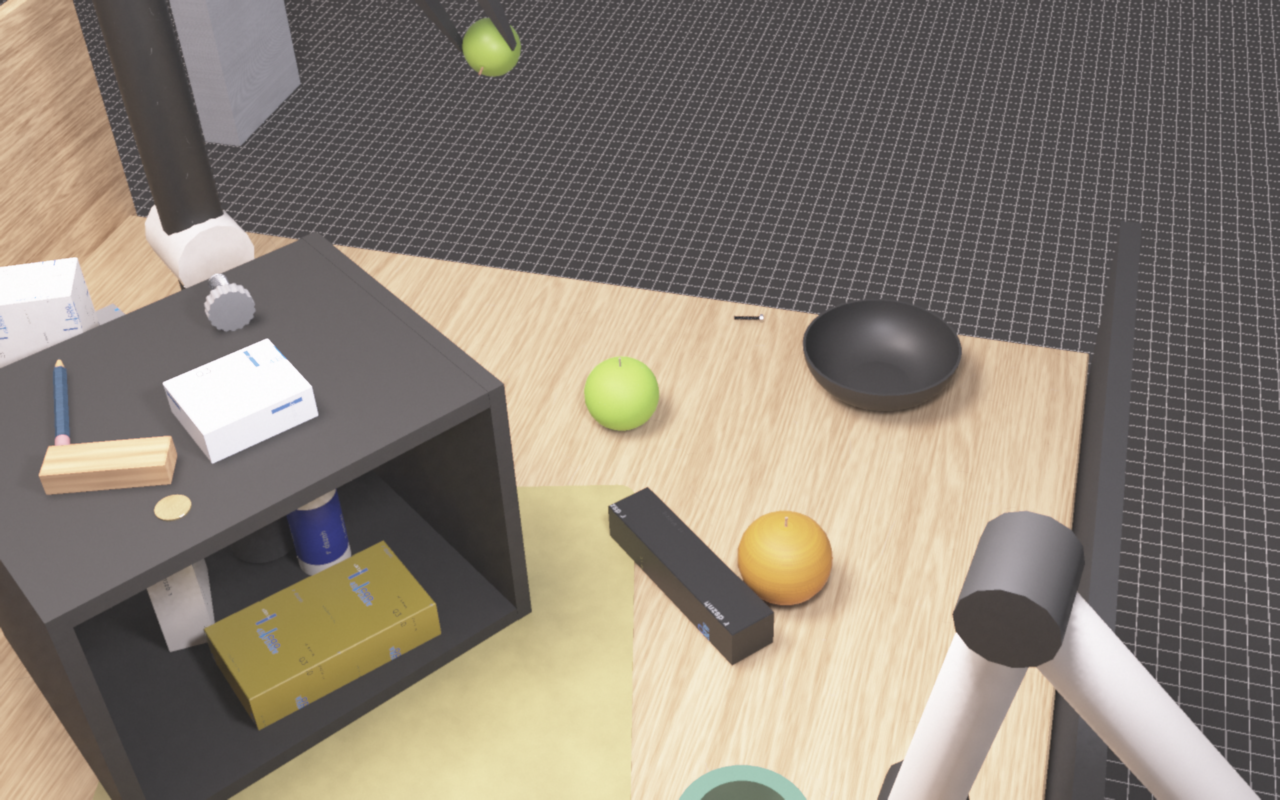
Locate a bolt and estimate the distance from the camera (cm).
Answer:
(228, 304), 118.8 cm

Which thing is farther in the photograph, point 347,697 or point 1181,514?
point 1181,514

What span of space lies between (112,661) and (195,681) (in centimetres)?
8.1

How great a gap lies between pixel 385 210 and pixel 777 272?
0.911m

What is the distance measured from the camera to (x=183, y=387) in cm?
110.2

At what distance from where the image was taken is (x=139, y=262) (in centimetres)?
176.0

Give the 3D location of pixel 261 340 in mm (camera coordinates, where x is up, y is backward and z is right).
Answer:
(48, -1193, -307)

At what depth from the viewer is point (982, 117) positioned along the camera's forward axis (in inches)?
139.86

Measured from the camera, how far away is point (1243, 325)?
2.893 m

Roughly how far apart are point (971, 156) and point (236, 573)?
2.479 m

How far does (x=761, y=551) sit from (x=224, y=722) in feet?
1.538

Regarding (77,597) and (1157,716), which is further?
(77,597)

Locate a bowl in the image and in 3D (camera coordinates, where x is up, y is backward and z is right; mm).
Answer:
[881, 353], at (50, -1568, 258)

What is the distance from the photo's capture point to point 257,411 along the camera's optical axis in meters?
1.080

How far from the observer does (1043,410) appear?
1.496 m

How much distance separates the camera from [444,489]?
51.26 inches

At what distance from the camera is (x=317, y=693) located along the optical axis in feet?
3.992

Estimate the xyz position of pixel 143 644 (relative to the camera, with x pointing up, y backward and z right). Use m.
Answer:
(-0.212, -1.274, -0.430)
